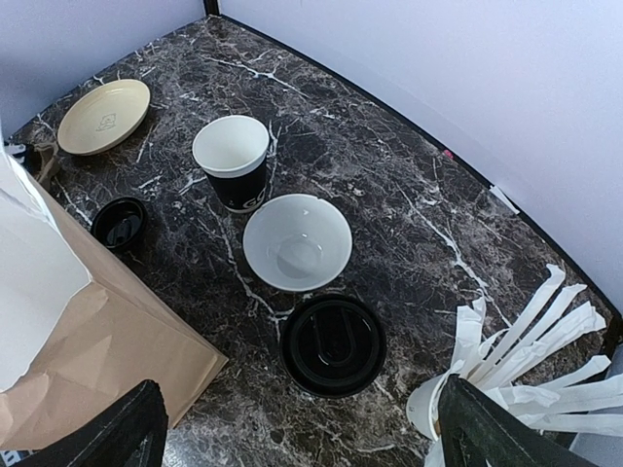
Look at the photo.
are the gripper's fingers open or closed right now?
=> wide open
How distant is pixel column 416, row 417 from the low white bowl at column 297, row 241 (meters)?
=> It comes to 0.24 m.
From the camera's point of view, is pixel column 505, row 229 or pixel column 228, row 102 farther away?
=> I think pixel column 228, row 102.
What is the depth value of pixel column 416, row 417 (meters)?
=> Its depth is about 0.28 m.
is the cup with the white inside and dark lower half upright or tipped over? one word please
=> upright
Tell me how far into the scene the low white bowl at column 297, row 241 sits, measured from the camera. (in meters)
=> It's about 0.41 m away.
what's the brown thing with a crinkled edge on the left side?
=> a paper bag
